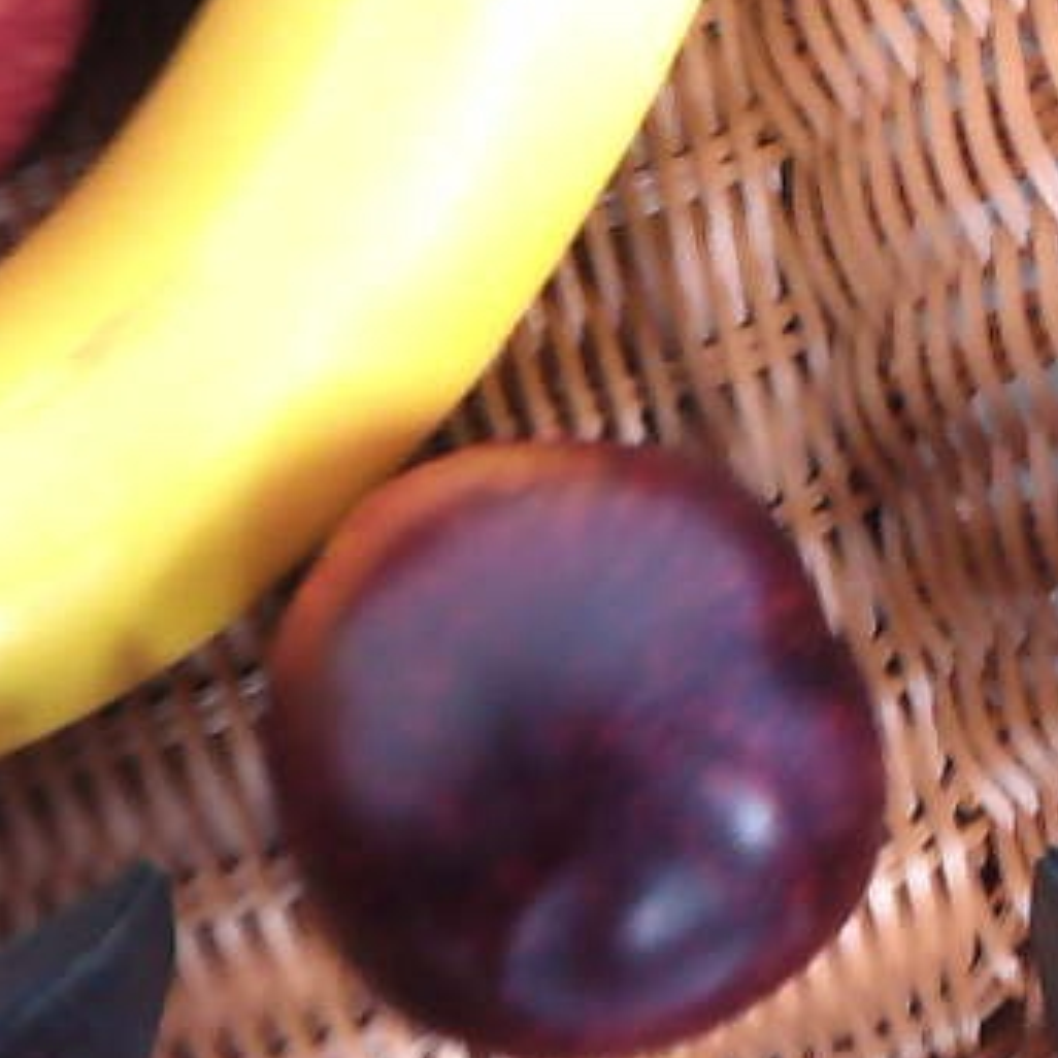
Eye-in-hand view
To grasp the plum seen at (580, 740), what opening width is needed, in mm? roughly 54 mm
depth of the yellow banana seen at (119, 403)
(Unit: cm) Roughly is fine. It's roughly 13 cm from the lens.
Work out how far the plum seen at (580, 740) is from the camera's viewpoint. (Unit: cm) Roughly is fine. I'd estimate 11 cm.
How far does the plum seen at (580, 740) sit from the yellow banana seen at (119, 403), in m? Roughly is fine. Looks like 0.05 m.
